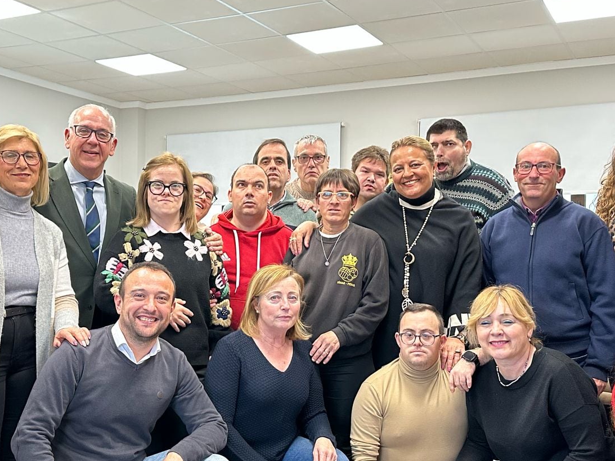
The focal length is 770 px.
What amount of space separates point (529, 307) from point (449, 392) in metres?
0.45

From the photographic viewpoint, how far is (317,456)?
8.60 feet

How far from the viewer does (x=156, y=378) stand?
243 cm

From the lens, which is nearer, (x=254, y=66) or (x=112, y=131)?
(x=112, y=131)

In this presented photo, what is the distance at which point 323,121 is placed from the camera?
9.11 metres

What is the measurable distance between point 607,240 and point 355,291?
90 cm

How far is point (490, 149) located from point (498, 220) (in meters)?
5.39

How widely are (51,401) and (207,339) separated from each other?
72 centimetres

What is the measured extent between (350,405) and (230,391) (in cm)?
53

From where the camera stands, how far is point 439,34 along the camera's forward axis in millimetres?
6922

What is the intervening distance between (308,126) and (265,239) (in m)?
6.15

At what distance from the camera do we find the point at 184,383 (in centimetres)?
250

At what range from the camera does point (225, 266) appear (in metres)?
3.08

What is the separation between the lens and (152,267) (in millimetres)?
2447

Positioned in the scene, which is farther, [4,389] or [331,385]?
[331,385]

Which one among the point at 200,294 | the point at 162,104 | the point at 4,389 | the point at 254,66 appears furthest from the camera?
the point at 162,104

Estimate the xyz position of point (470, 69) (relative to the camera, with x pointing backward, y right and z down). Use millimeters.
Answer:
(-8279, 1690, -1673)

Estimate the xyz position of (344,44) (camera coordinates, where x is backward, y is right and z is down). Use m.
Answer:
(-7.23, 0.33, -1.71)

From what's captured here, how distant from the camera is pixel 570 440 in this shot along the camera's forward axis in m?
2.43

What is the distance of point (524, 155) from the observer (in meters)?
2.90

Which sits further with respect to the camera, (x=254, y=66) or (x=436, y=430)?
(x=254, y=66)

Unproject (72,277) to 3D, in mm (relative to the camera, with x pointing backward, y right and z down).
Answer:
(-2759, -865, 173)

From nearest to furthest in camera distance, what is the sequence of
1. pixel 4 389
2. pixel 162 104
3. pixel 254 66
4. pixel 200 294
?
pixel 4 389
pixel 200 294
pixel 254 66
pixel 162 104
